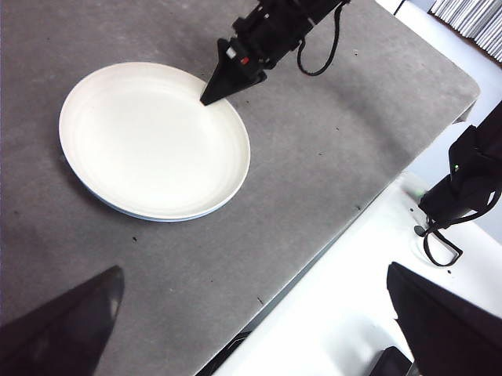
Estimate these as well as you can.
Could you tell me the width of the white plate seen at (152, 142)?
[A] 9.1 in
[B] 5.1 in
A
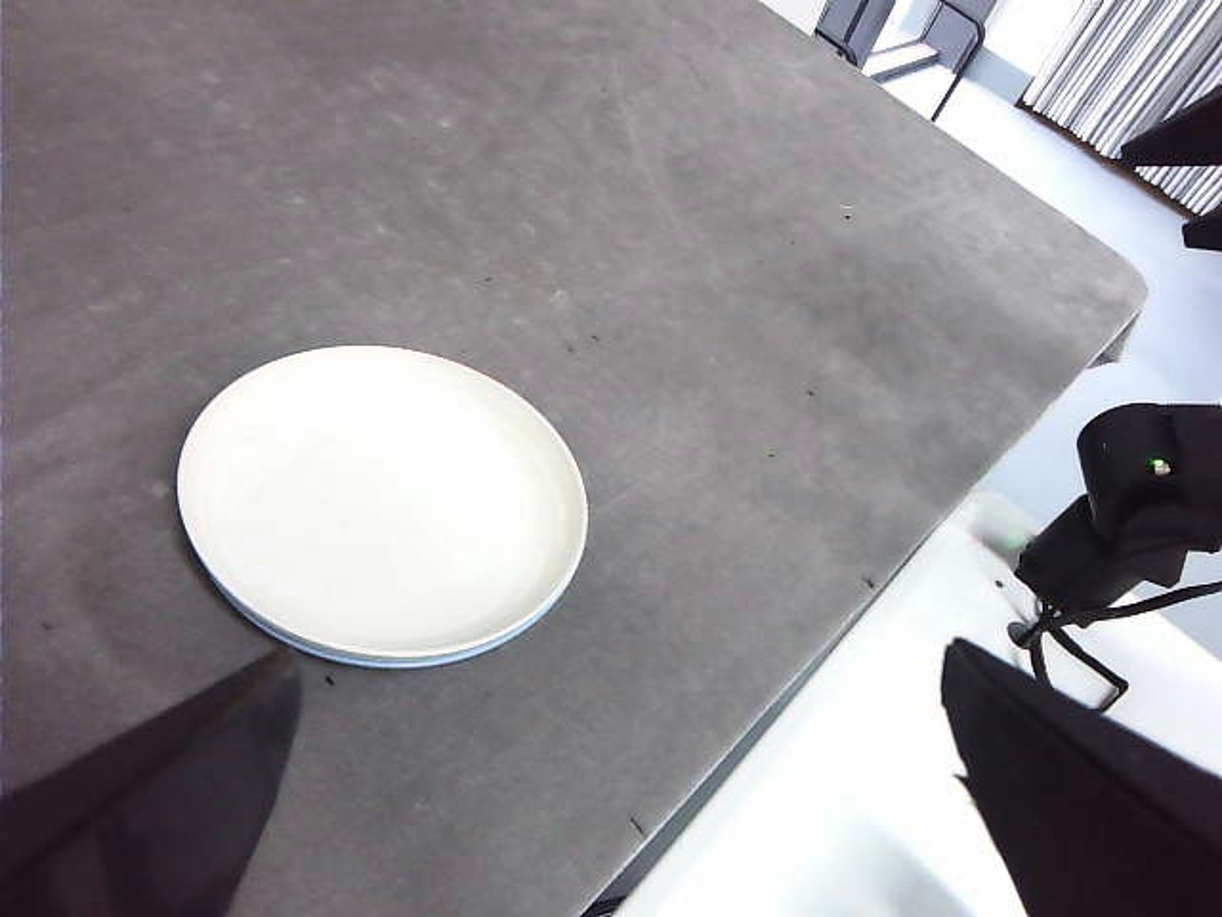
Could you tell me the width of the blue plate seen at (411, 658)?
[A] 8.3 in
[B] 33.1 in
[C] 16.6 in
A
